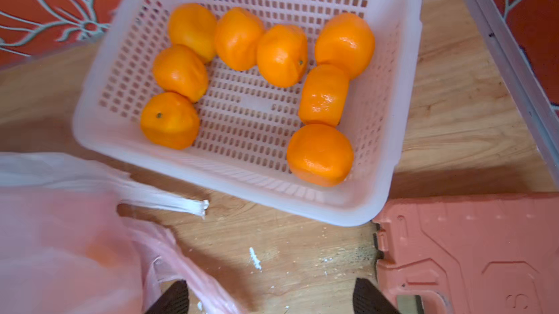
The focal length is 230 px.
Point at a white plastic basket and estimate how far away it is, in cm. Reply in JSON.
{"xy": [374, 120], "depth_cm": 23.9}
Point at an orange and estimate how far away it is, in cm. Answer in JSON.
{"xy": [345, 46], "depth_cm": 27.2}
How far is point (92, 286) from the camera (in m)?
0.22
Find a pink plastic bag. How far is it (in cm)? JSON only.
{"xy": [62, 268], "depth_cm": 20.8}
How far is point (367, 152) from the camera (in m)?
0.23
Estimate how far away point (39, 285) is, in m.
0.19
